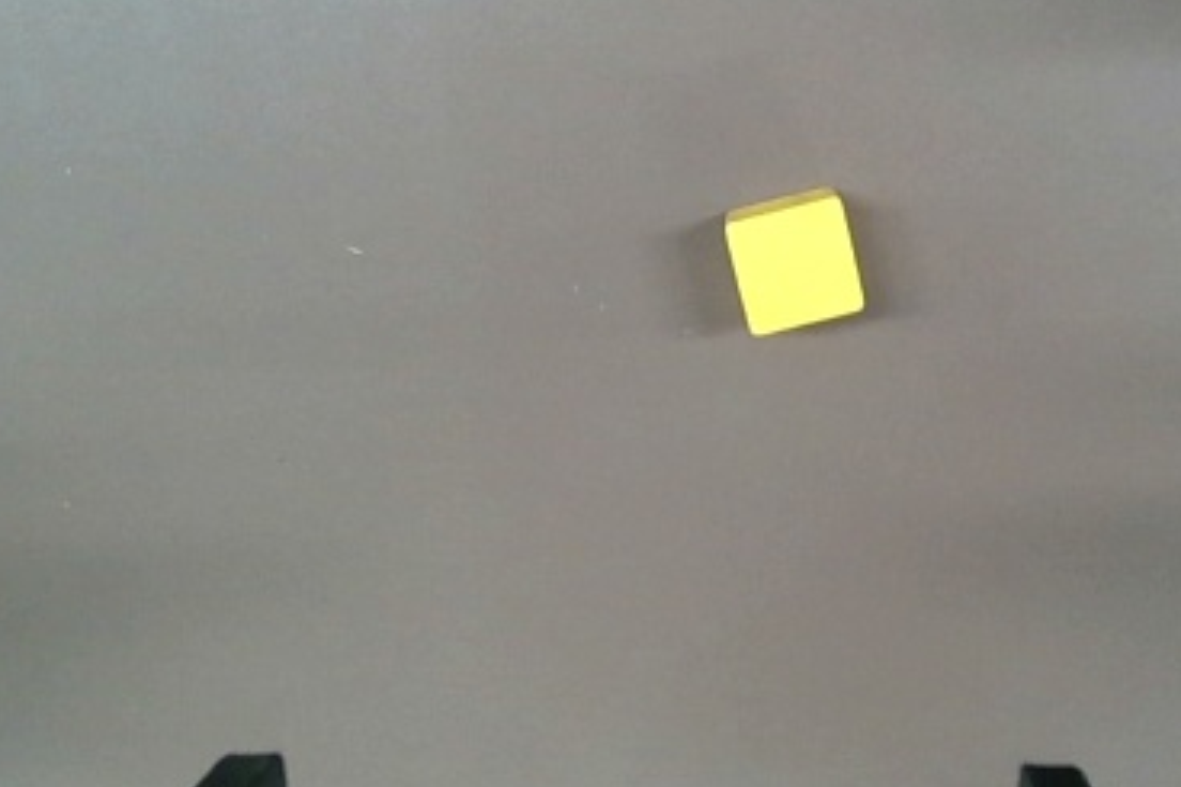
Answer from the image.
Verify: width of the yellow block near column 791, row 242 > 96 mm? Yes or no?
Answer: no
